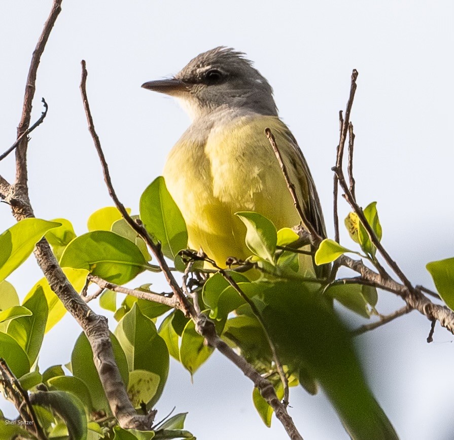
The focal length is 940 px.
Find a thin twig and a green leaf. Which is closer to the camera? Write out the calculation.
Thin twig: pixel (120, 206), depth ≈ 33.7 cm
Green leaf: pixel (143, 347), depth ≈ 38.1 cm
Compare the depths: 33.7 < 38.1
Closer to the camera: thin twig
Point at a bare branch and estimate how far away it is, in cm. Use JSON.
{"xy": [136, 293], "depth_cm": 38.9}
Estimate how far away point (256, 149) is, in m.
0.571
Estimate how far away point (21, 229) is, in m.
0.349
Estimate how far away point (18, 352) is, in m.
0.363
